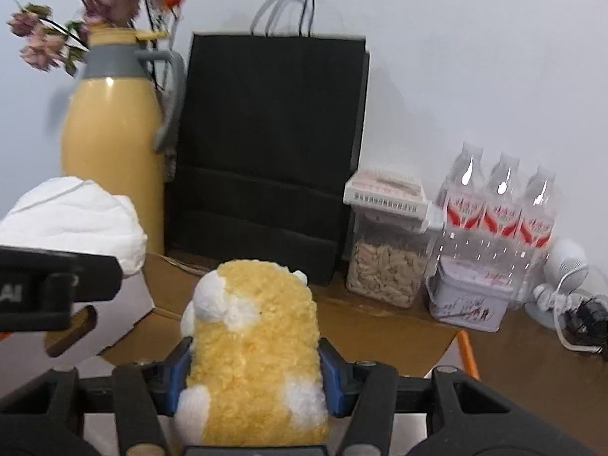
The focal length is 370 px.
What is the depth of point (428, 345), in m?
0.296
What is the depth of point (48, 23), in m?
0.469
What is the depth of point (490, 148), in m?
0.452
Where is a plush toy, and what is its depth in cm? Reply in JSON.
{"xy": [253, 389], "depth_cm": 9.4}
